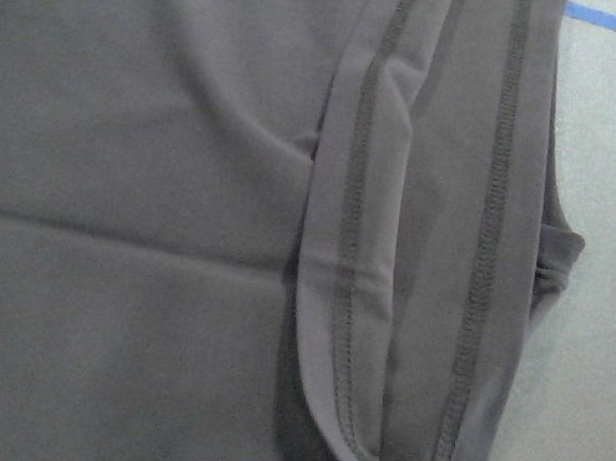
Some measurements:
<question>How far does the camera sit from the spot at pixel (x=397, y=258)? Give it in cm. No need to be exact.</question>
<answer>About 21 cm.</answer>
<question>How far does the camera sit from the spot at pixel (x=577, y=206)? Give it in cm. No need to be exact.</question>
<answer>About 23 cm.</answer>
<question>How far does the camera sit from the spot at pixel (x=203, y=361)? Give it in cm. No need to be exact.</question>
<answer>About 19 cm.</answer>
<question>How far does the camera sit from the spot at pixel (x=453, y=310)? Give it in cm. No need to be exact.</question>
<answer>About 20 cm.</answer>
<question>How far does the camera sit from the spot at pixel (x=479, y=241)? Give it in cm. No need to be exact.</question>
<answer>About 22 cm.</answer>
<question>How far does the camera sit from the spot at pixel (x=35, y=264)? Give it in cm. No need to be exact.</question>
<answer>About 20 cm.</answer>
